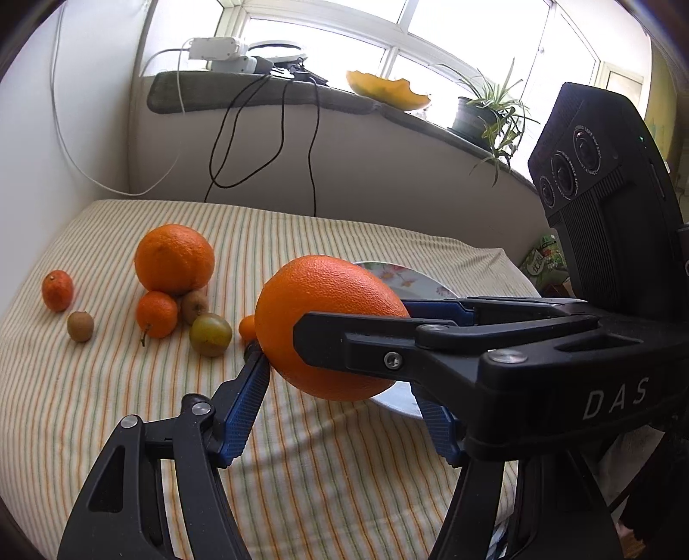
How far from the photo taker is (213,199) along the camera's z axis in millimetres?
444

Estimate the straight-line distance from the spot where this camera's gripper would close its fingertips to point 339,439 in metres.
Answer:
0.075

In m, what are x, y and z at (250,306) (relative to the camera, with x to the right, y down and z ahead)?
(-0.079, 0.018, 0.227)

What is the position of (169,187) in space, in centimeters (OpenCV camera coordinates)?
(-32.0, -18.5, 39.9)

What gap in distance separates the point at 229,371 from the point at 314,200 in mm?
413

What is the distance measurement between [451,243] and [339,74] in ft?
3.338

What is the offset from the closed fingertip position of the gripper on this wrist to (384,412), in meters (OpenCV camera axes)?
(0.035, 0.061, 0.051)

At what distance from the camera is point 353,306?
97 mm

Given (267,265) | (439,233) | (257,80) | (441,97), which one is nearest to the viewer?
(267,265)

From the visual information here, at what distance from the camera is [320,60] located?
85.3cm

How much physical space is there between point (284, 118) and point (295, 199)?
0.546 ft

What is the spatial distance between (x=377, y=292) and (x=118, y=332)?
0.207 meters

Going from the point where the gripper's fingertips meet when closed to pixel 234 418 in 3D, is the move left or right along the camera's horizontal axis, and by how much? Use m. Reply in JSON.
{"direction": "left", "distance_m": 0.033}

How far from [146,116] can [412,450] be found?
60.4 cm

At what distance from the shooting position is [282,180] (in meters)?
0.461

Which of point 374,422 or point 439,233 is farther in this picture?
point 439,233

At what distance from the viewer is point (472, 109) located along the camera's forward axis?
470 mm

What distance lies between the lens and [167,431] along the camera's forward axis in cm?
6.1

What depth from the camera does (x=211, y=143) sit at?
37.5cm

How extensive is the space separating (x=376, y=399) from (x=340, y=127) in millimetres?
442

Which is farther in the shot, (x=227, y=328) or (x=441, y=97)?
(x=441, y=97)

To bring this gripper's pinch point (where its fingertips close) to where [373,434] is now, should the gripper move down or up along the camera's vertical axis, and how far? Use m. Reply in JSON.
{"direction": "down", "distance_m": 0.071}

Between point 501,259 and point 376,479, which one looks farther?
point 501,259

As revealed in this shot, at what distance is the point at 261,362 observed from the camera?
0.103 m

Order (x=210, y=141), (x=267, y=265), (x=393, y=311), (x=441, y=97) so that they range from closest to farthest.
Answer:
(x=393, y=311)
(x=267, y=265)
(x=210, y=141)
(x=441, y=97)

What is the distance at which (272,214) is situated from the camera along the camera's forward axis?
1.154 feet

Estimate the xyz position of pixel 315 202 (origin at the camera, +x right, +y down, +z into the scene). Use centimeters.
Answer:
(-4.8, -17.0, 51.8)
